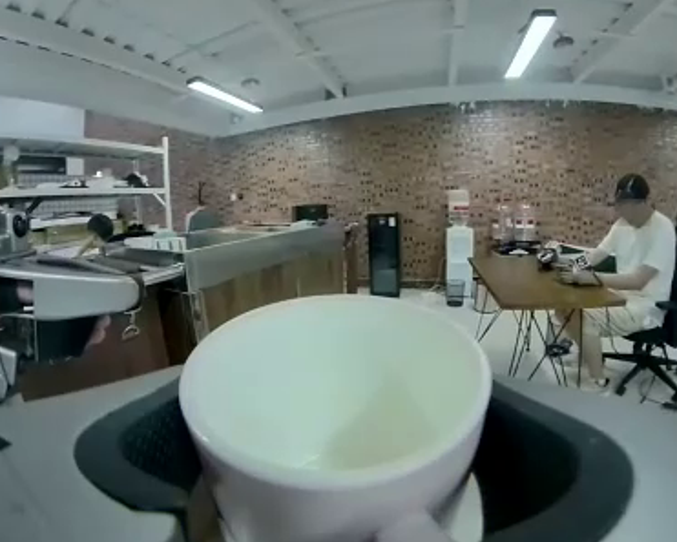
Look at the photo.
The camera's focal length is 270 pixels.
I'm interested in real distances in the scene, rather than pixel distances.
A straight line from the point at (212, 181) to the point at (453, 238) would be 3.94 meters long.
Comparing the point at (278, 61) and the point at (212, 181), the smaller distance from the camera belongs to the point at (278, 61).
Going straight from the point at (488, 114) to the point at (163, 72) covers 3.94 meters.
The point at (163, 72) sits 2.28 meters from the camera.
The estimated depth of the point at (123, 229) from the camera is 2.12 meters.
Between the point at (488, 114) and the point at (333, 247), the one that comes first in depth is the point at (333, 247).
